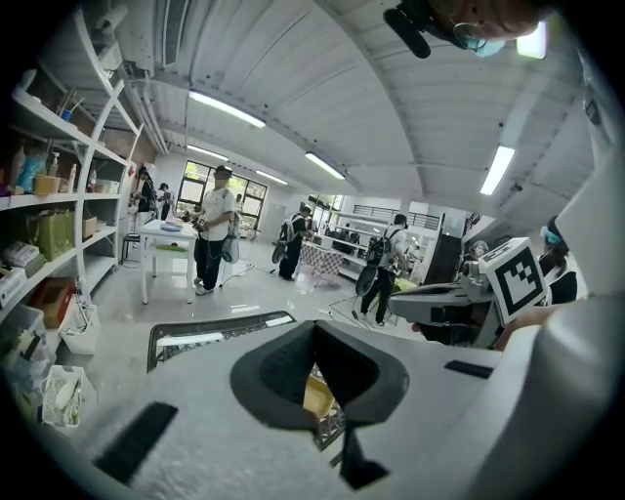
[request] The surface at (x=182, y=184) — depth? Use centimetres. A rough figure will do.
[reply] 400
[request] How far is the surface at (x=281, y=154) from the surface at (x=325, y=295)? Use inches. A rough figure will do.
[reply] 149
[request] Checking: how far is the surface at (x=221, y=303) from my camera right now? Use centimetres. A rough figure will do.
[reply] 163
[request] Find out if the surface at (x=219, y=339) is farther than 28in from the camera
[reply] No.
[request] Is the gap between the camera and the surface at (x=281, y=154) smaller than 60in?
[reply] No.
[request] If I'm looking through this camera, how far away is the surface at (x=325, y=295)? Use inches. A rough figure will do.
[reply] 108
